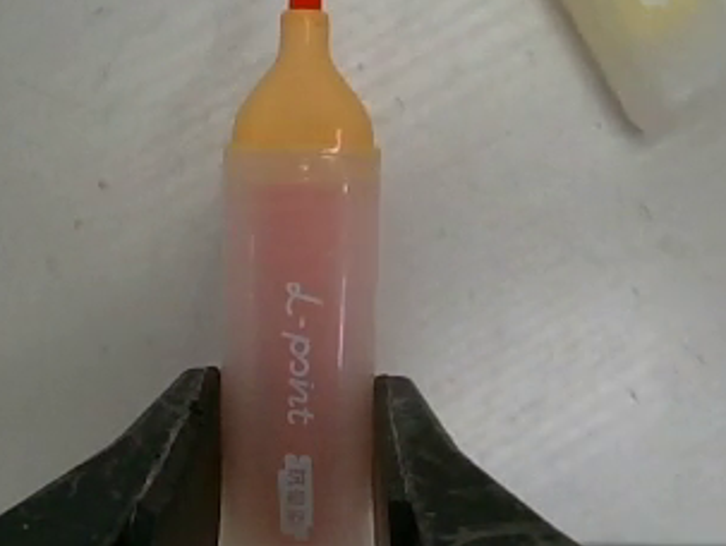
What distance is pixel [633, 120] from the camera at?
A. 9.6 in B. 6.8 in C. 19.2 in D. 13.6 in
B.
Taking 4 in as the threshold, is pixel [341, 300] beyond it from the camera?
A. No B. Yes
B.
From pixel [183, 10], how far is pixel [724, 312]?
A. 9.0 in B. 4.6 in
B.
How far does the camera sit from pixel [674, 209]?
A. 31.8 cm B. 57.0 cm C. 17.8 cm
C.
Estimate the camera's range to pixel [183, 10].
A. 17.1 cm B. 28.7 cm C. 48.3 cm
A.
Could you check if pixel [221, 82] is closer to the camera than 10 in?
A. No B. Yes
B.
